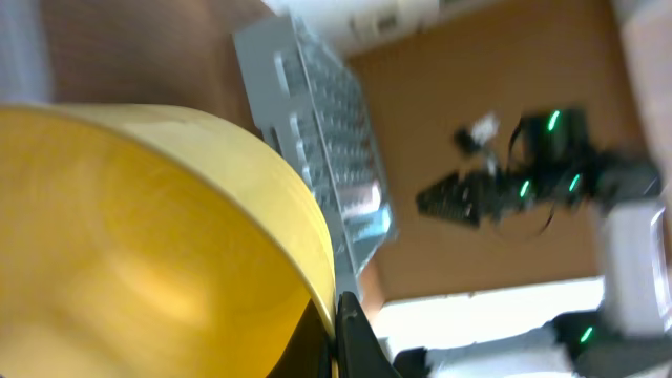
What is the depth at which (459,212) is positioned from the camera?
43.1 centimetres

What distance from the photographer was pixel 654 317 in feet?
1.395

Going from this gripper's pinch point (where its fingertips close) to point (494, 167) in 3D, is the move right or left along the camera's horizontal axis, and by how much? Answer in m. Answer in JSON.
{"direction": "right", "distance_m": 0.206}

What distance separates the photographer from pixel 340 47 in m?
0.956

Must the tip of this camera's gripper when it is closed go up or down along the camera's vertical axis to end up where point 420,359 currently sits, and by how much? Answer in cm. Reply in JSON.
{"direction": "down", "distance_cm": 24.8}

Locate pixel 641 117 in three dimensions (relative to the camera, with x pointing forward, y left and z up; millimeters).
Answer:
(835, -754, 181)

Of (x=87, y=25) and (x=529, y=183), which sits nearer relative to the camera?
(x=87, y=25)

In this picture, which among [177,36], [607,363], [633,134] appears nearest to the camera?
[177,36]

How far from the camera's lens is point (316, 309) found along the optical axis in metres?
0.080

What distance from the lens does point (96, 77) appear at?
28.8 centimetres

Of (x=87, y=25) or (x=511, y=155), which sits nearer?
(x=87, y=25)

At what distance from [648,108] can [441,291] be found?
2.291ft

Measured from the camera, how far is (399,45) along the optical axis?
960 mm

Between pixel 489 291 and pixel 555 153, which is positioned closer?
pixel 555 153

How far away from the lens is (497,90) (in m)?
0.909

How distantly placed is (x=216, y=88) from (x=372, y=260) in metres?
0.705

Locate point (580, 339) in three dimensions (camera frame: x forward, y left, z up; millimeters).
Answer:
(465, -337, -207)

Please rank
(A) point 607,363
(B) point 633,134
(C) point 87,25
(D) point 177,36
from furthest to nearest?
(B) point 633,134, (A) point 607,363, (D) point 177,36, (C) point 87,25

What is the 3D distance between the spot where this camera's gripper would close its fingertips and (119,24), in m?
0.364

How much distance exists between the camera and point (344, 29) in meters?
0.887

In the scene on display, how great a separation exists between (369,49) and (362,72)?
0.220 ft

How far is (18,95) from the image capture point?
0.229 meters

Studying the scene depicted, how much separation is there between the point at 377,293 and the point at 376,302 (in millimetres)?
35

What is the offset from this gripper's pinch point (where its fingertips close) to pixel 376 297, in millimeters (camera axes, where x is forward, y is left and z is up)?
(873, -115, -272)

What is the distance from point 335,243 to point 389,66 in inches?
25.28

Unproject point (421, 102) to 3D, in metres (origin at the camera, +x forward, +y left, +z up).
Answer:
(0.959, -0.240, 0.247)

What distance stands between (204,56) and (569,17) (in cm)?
90.5
